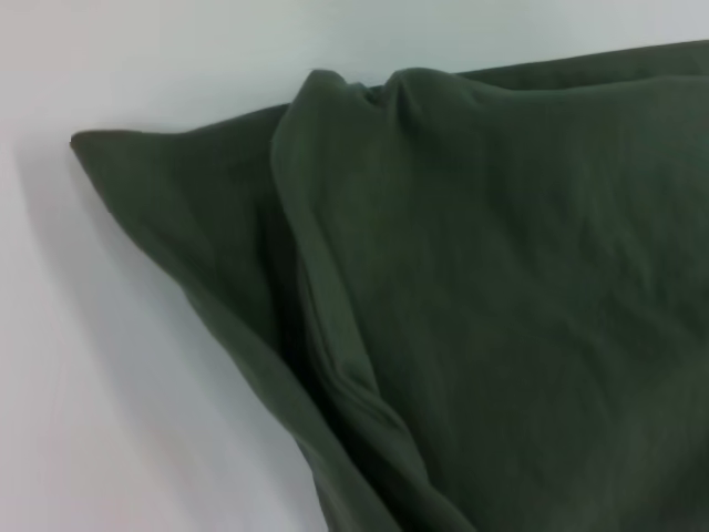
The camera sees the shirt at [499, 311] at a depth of 25 cm.
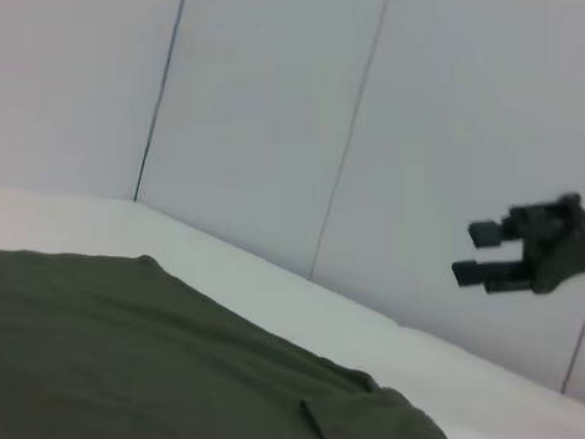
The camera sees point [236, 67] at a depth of 119 cm.
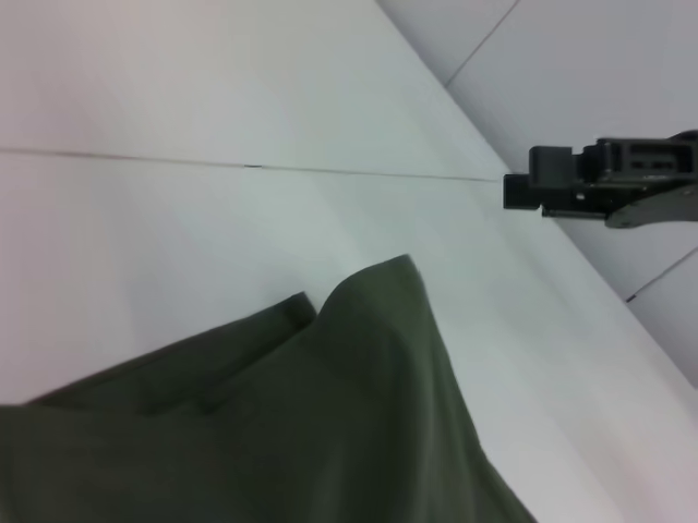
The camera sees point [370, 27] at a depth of 88 cm.
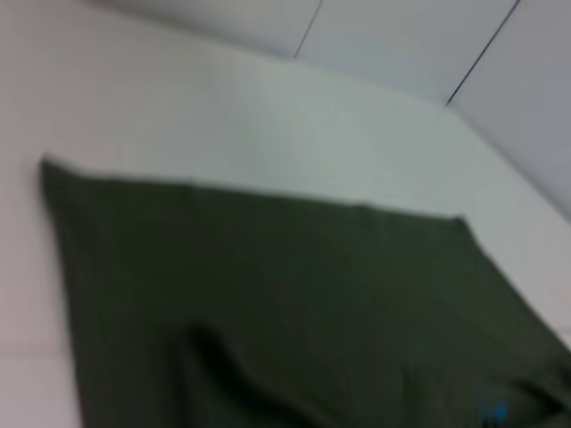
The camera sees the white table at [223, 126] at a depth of 59 cm.
